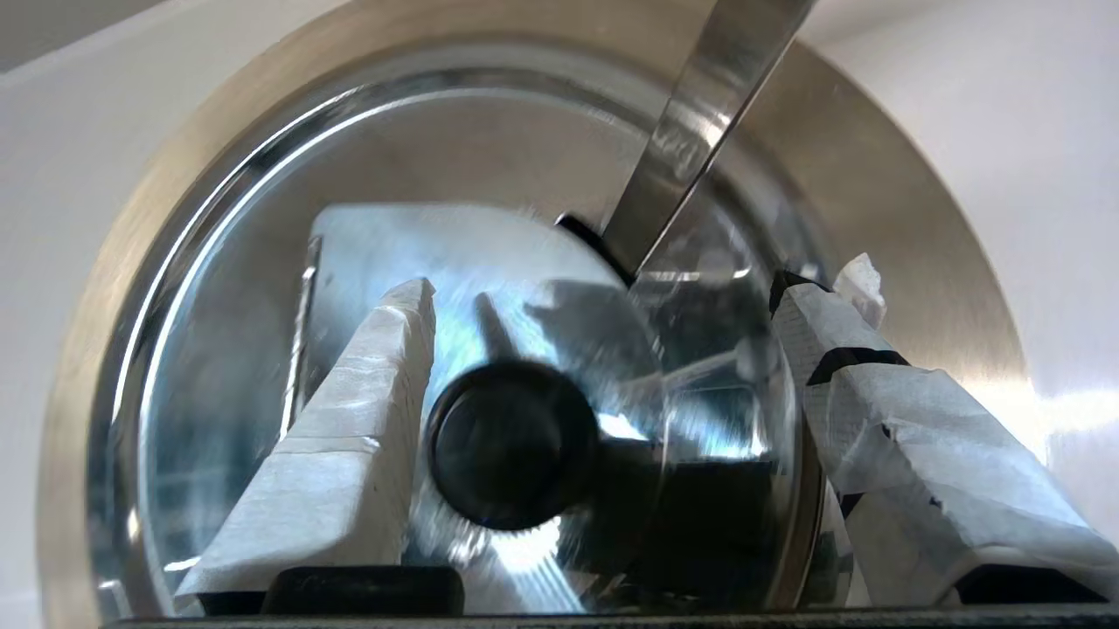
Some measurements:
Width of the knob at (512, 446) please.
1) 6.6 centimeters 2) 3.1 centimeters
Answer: 2
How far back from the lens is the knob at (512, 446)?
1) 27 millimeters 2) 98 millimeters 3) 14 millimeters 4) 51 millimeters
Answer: 2
